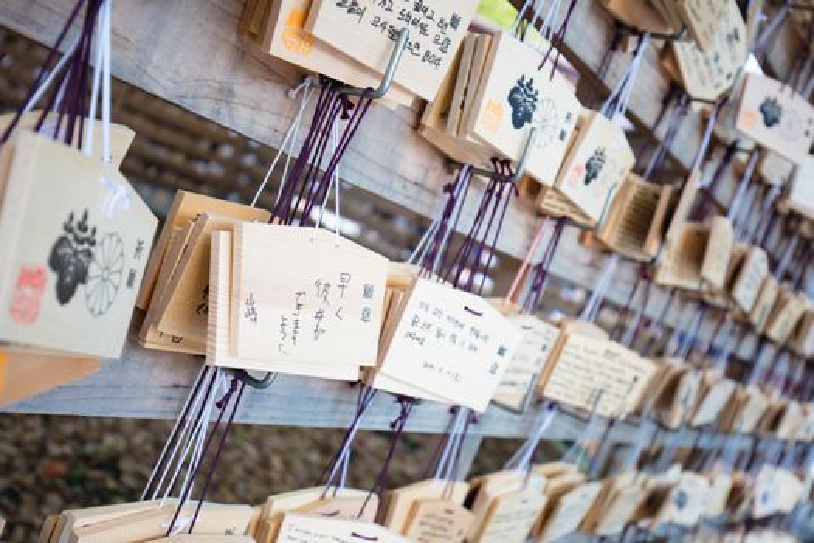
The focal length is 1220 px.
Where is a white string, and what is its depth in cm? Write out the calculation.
Pixel: (95, 84)
Opposite edges: (87, 155), (103, 5)
Apparent span = sqrt((103 - 87)^2 + (155 - 5)^2) = 151 px
Actual span: about 8.9 cm
Distance from the camera = focal length * actual span / apparent span = 1220 * 8.9 / 151 = 71.9 cm
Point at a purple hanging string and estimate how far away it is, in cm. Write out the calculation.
Pixel: (205, 447)
Opposite edges: (168, 536), (233, 379)
Apparent span = sqrt((233 - 168)^2 + (536 - 379)^2) = 170 px
Actual span: about 13.1 cm
Distance from the camera = focal length * actual span / apparent span = 1220 * 13.1 / 170 = 94.0 cm
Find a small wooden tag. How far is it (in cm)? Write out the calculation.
Pixel: (306, 297)
Opposite edges: (233, 266), (379, 326)
Apparent span = sqrt((379 - 233)^2 + (326 - 266)^2) = 158 px
Actual span: about 11.0 cm
Distance from the camera = focal length * actual span / apparent span = 1220 * 11.0 / 158 = 84.9 cm
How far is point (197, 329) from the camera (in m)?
0.875
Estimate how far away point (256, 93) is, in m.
0.915
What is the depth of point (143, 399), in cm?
93.1
